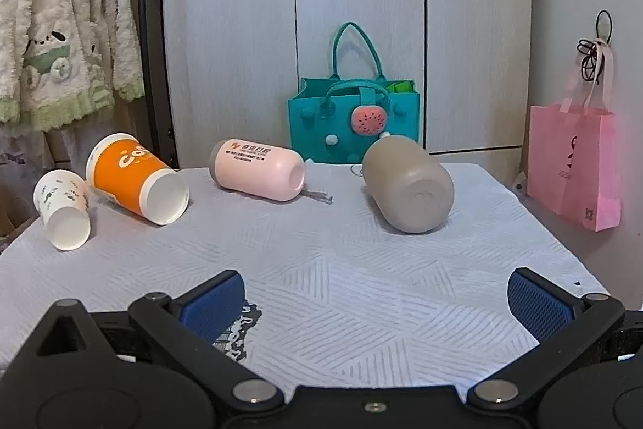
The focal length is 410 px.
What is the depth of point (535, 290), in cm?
11.1
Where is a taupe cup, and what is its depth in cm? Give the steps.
Location: (407, 188)
Opposite edges: (375, 204), (440, 163)
Apparent span = sqrt((440 - 375)**2 + (204 - 163)**2) = 77 px
Physical span ~ 7.7 cm
Distance = focal length * physical span / apparent span = 410 * 7.7 / 77 = 41.0 cm
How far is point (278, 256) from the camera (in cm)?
36.0
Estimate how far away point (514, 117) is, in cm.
126.0
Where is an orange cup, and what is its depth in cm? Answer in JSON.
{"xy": [137, 182], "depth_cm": 38.5}
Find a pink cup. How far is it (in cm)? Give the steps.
Location: (257, 170)
Opposite edges: (252, 195), (262, 144)
Apparent span = sqrt((262 - 252)**2 + (195 - 144)**2) = 52 px
Physical span ~ 6.2 cm
Distance = focal length * physical span / apparent span = 410 * 6.2 / 52 = 48.9 cm
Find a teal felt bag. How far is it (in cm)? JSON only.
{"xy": [353, 125], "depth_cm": 89.9}
